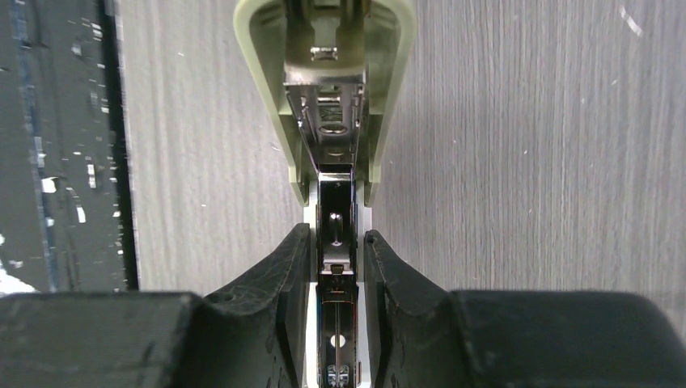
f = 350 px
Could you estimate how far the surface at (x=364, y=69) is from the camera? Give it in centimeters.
Approx. 6.2 centimeters
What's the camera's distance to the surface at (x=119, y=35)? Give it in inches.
Approx. 10.3 inches
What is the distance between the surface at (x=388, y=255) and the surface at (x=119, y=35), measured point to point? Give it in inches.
Approx. 10.9 inches
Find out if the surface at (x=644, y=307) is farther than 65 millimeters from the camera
Nope
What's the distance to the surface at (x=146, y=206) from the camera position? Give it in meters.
Approx. 0.275 meters
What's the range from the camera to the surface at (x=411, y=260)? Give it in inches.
Approx. 10.7 inches
